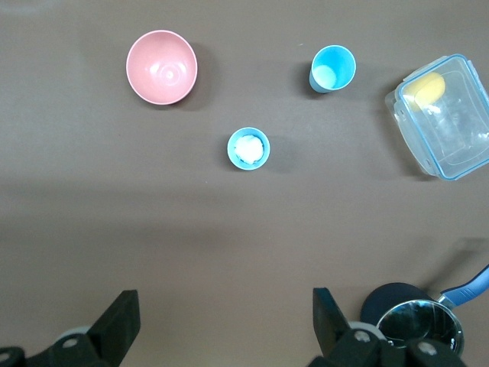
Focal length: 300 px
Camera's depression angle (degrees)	83
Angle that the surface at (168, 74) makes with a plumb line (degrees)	85
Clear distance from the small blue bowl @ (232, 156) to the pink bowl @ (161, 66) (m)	0.12
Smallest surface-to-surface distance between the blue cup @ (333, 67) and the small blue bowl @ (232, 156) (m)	0.13
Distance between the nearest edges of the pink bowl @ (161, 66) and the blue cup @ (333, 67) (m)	0.21
